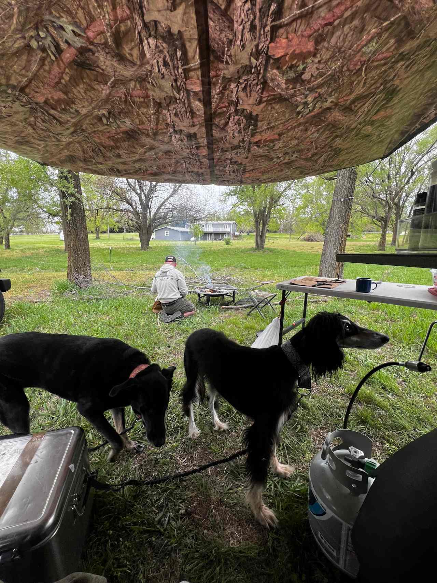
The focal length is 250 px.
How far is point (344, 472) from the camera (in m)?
0.796
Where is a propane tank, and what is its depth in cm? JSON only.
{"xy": [339, 494], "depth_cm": 78.3}
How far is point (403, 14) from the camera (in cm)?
54.2
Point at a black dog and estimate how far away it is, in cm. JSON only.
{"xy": [266, 385], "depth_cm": 104.7}
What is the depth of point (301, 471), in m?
1.157
